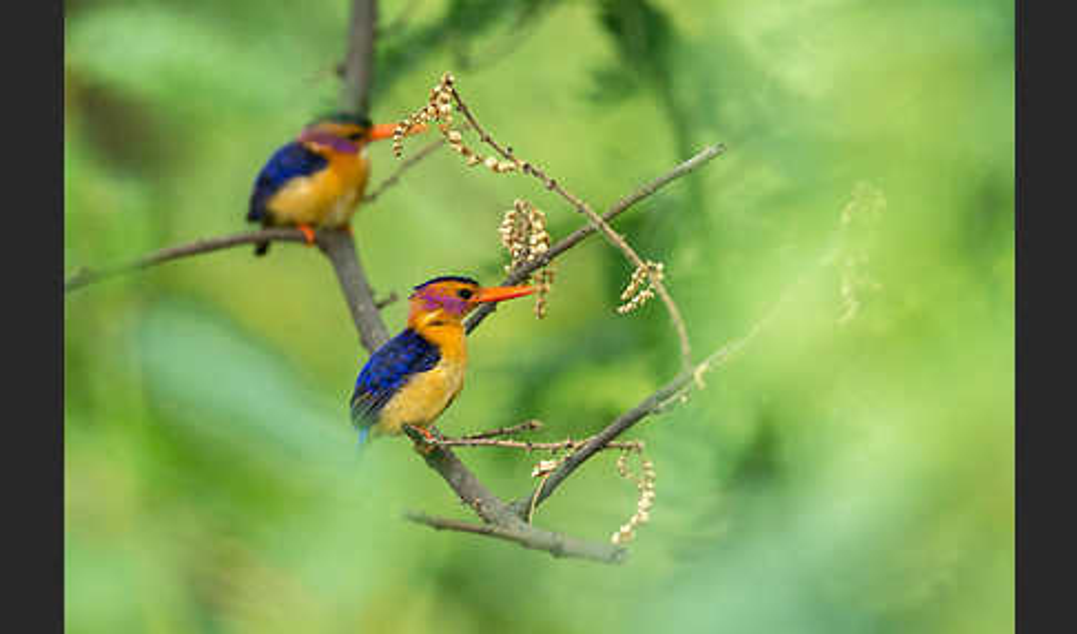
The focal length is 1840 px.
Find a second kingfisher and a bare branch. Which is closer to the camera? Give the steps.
Second kingfisher: at (422, 358), depth ≈ 88.7 cm
Bare branch: at (595, 222), depth ≈ 75.2 cm
Comparison: 75.2 < 88.7
Closer: bare branch
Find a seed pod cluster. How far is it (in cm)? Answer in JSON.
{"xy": [446, 129], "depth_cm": 75.6}
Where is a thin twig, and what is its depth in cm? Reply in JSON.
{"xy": [654, 404], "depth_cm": 74.2}
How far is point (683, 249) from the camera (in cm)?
111.1
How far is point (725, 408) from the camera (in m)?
1.052
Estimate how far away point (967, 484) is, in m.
0.990
